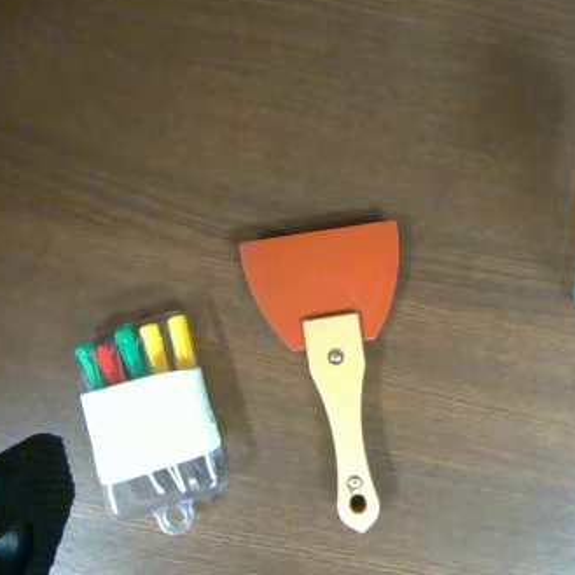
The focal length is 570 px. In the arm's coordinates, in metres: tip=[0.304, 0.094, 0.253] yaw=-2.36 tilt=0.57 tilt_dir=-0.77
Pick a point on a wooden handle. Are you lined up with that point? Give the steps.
Wooden handle: at (334, 345)
Spot straight below the gripper: (345, 363)
Offset right in the picture ≈ -0.006 m
Offset up in the picture ≈ 0.011 m
Picture right, in the arm's axes = (cos(yaw), sin(yaw)) = (cos(-2.36), sin(-2.36)) = (-0.710, -0.704)
Picture up, in the arm's axes = (-sin(yaw), cos(yaw)) = (0.704, -0.710)
Move = offset right × picture right + offset up × picture up = -0.006 × (-0.710, -0.704) + 0.011 × (0.704, -0.710) = (0.012, -0.004) m
Goal = tip + move = (0.304, 0.094) + (0.012, -0.004) = (0.316, 0.090) m
Distance to move = √(0.012² + (-0.004)²) = 0.013 m
Lined up (within 0.02 m)? 0.013 < 0.02, so yes
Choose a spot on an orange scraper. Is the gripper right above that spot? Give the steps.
Orange scraper: at (324, 275)
Spot straight below the gripper: (345, 363)
Offset right in the picture ≈ -0.014 m
Offset up in the picture ≈ 0.053 m
Picture right, in the arm's axes = (cos(yaw), sin(yaw)) = (cos(-2.36), sin(-2.36)) = (-0.710, -0.704)
Picture up, in the arm's axes = (-sin(yaw), cos(yaw)) = (0.704, -0.710)
Move = offset right × picture right + offset up × picture up = -0.014 × (-0.710, -0.704) + 0.053 × (0.704, -0.710) = (0.047, -0.028) m
Goal = tip + move = (0.304, 0.094) + (0.047, -0.028) = (0.351, 0.066) m
Distance to move = √(0.047² + (-0.028)²) = 0.055 m
Lined up (within 0.02 m)? 0.055 ≥ 0.02, so no
